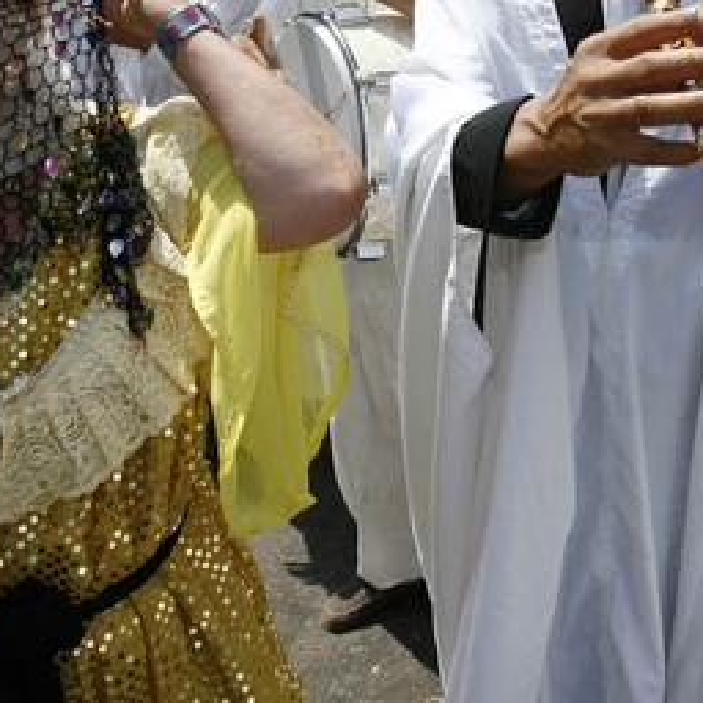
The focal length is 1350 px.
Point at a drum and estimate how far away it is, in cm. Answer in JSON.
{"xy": [352, 100], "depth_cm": 190.3}
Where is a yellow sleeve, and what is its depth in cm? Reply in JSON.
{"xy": [251, 319], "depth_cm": 120.0}
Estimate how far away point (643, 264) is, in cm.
133.1
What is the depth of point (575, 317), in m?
1.327
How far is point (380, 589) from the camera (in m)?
2.201
